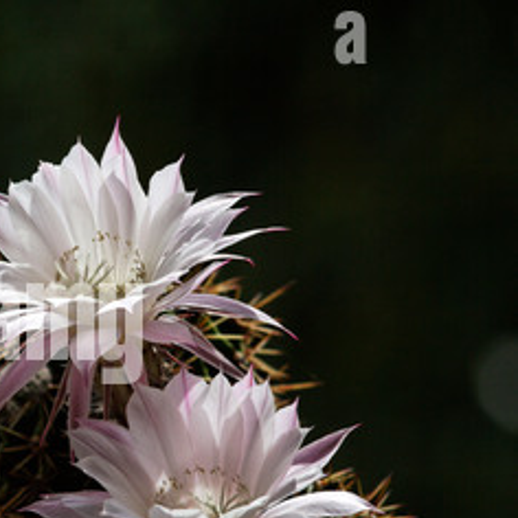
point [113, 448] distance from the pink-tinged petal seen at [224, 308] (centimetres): 4.4
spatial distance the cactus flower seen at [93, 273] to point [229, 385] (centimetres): 4.9
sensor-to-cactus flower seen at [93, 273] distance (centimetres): 48.9
